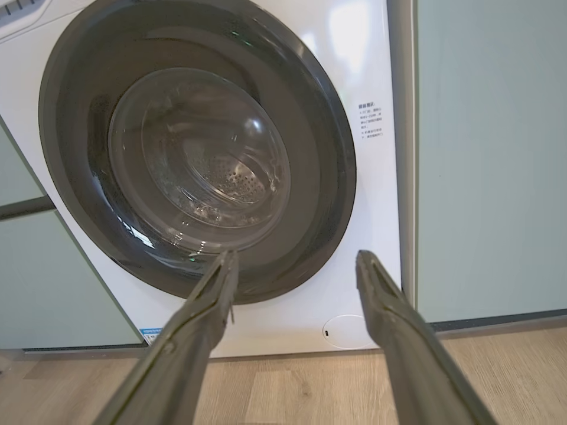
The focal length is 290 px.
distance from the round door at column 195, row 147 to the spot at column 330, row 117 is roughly 224mm
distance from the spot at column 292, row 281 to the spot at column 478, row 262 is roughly 332mm
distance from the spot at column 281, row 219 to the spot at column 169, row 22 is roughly 305mm
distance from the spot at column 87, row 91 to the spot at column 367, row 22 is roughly 387mm
